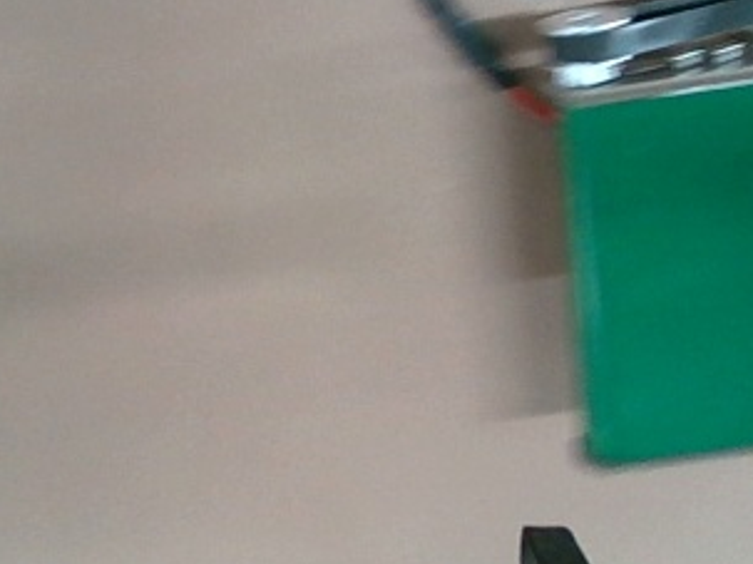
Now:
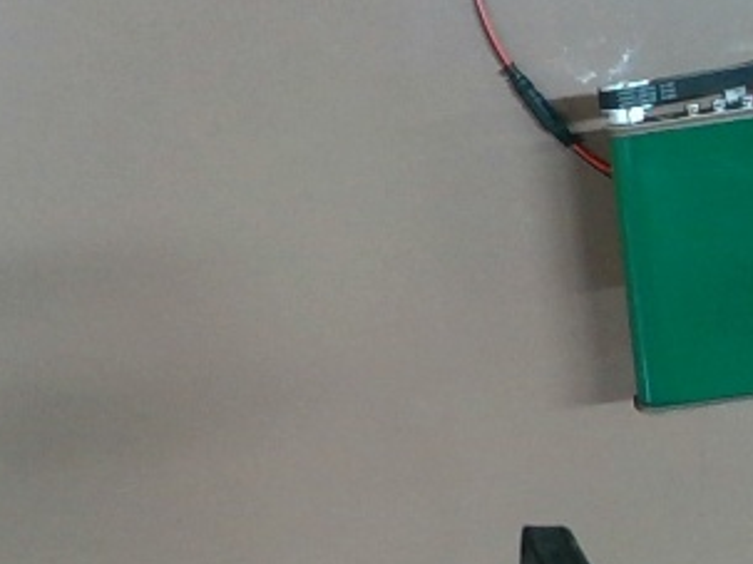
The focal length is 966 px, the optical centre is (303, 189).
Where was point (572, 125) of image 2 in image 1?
[510, 58]
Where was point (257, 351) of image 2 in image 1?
[76, 360]
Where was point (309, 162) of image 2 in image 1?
[128, 113]
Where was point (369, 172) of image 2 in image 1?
[215, 126]
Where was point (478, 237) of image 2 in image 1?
[373, 212]
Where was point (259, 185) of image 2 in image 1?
[59, 144]
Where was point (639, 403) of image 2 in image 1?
[582, 454]
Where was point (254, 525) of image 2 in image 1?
[92, 558]
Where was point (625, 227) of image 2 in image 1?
[574, 233]
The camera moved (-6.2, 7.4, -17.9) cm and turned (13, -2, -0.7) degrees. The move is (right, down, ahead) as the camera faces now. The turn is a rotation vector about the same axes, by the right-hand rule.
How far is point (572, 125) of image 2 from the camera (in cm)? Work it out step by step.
Match in image 1: (510, 58)
Lens distortion: small
Without the rotation = (510, 58) rotated by (-13, 2, 0.7) degrees = (545, 281)
Shift in y = 281 − 125 = 156 px
Pixels from centre = 281 − 189 = 92 px
Depth = (focal length × move down − pixels from centre × move ahead) ÷ shift = (966 × 7.4 − 92 × (-17.9)) ÷ 156 = (7148.4 − (-1646.8)) ÷ 156 = 8795.2 ÷ 156 = 56.4 cm
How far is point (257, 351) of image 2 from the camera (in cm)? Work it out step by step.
Match in image 1: (76, 360)
Lens distortion: small
Without the rotation = (76, 360) rotated by (-13, 2, 0.7) degrees = (93, 595)
Shift in y = 595 − 351 = 244 px
Pixels from centre = 595 − 189 = 406 px
Depth = (focal length × move down − pixels from centre × move ahead) ÷ shift = (966 × 7.4 − 406 × (-17.9)) ÷ 244 = (7148.4 − (-7267.4)) ÷ 244 = 14415.8 ÷ 244 = 59.1 cm
